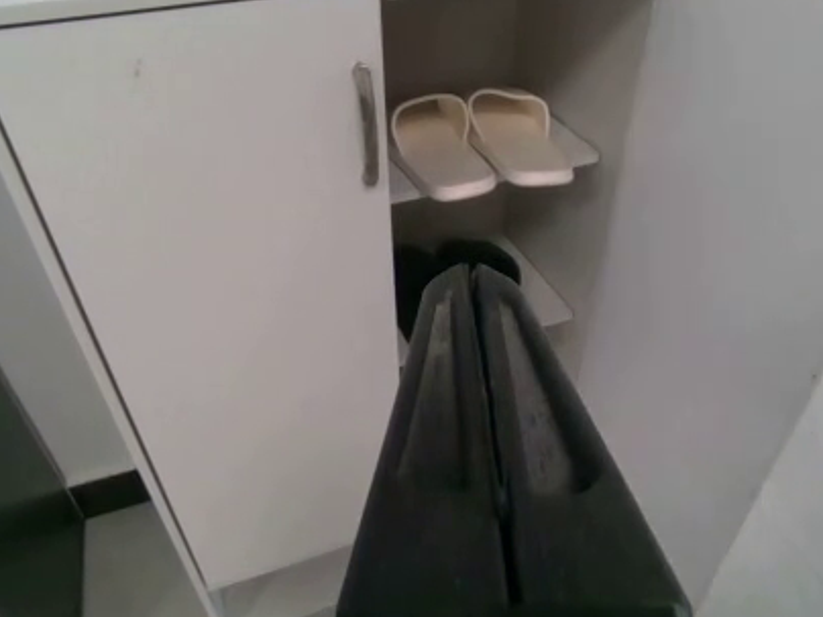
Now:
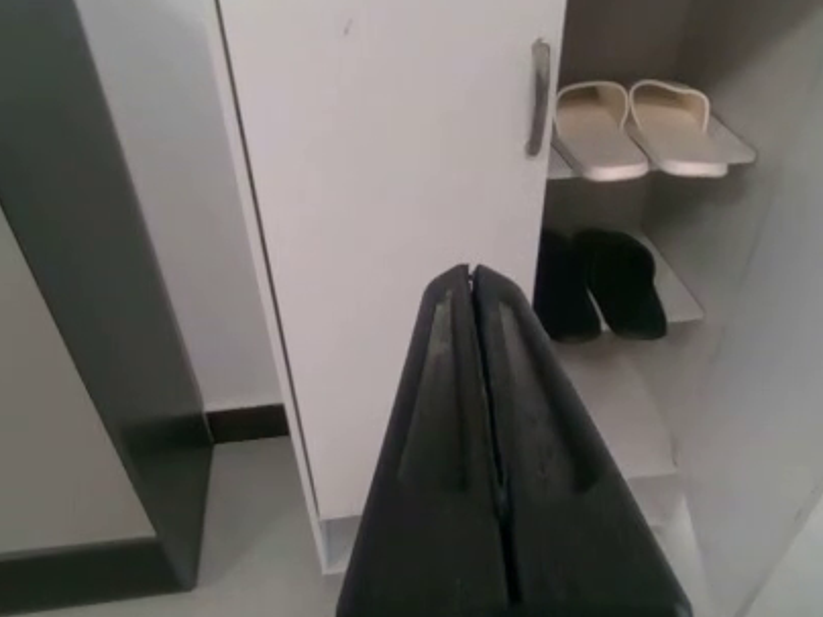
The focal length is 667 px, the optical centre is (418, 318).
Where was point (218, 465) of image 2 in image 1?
[92, 543]
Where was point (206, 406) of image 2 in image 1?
[68, 480]
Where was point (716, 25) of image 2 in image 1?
[544, 28]
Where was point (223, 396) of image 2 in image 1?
[82, 467]
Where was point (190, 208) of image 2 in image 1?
[10, 272]
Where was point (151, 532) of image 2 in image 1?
out of view
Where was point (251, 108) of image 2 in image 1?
[39, 168]
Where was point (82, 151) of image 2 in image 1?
out of view
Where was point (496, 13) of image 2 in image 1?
[305, 39]
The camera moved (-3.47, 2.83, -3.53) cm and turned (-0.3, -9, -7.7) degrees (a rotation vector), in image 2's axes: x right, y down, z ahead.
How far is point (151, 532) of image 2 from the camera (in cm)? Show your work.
In image 1: out of view, so can't triangulate
Depth ≈ 76.4 cm
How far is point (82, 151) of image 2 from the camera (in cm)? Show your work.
In image 1: out of view, so can't triangulate
Depth ≈ 63.8 cm
